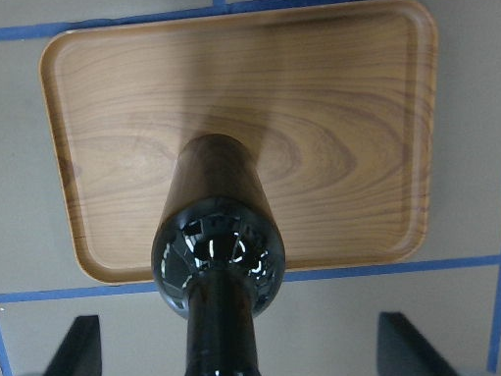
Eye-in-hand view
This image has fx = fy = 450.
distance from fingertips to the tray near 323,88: 252 millimeters
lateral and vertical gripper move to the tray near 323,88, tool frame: 87 millimeters to the right / 94 millimeters up
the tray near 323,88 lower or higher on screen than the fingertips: higher
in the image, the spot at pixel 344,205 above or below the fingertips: above
